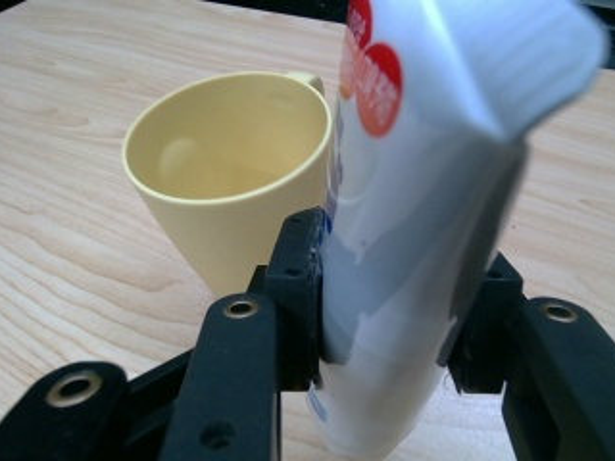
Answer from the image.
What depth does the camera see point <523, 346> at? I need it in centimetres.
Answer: around 6.7 centimetres
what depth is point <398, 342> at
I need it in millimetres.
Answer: around 71 millimetres
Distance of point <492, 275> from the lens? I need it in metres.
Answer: around 0.075 metres
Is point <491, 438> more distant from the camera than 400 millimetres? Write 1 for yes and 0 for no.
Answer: 0
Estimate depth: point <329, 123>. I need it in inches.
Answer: around 6.6 inches
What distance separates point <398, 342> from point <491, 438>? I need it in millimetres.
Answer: around 145 millimetres
